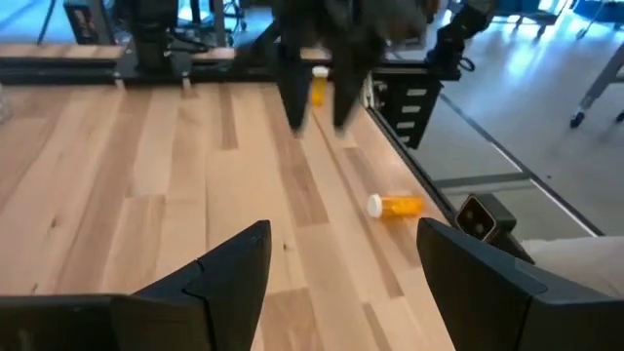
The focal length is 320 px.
To center on the white cap @ (373, 208), the arm must translate right.
From the viewpoint of this photo, the white cap @ (373, 208) is 364 mm away.
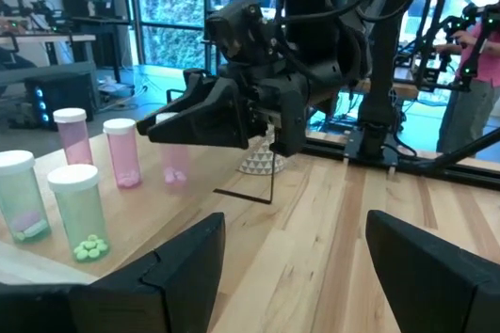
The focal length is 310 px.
To center on the white cap @ (8, 163), the arm must translate left.
From the viewpoint of this photo, the pink white-capped medicine bottle @ (175, 151) is 295 mm away.
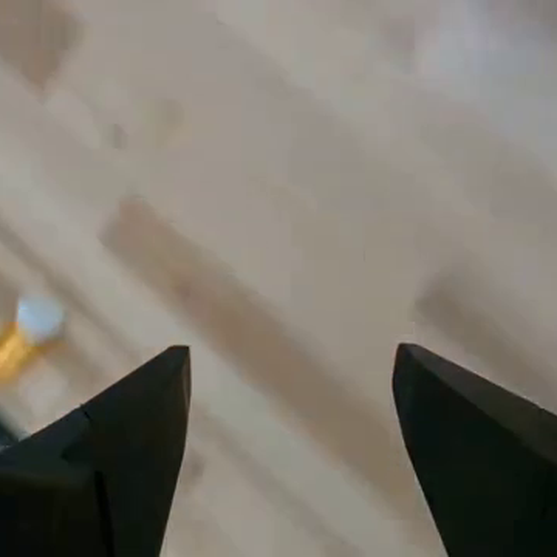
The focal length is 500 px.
To center on the small bottle @ (30, 333), the arm must translate left.
From the viewpoint of this photo, the small bottle @ (30, 333) is 299 mm away.
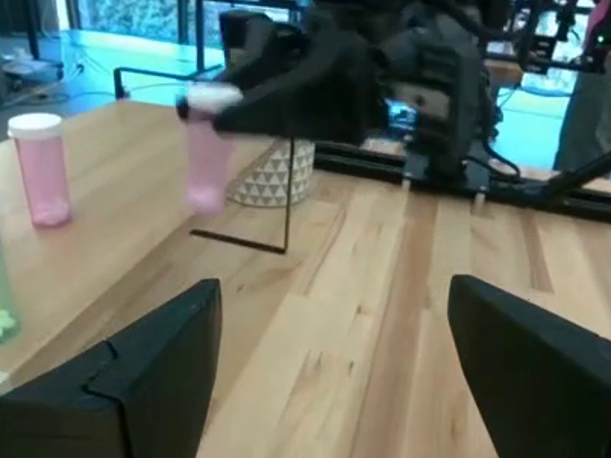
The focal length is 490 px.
To center on the pink white-capped medicine bottle @ (213, 96), the arm must translate left.
From the viewpoint of this photo, the pink white-capped medicine bottle @ (213, 96) is 242 mm away.
